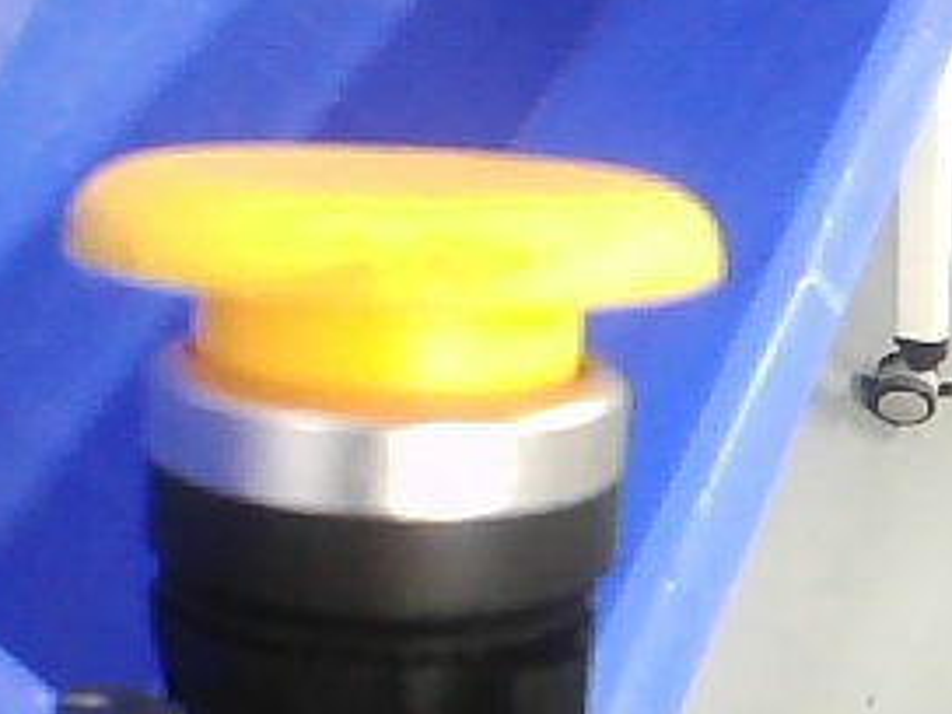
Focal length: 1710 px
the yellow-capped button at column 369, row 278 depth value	97mm
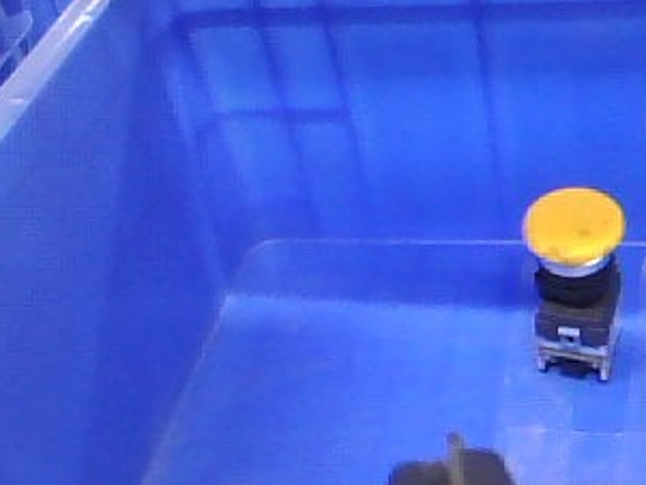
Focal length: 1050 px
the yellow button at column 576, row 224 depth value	397mm
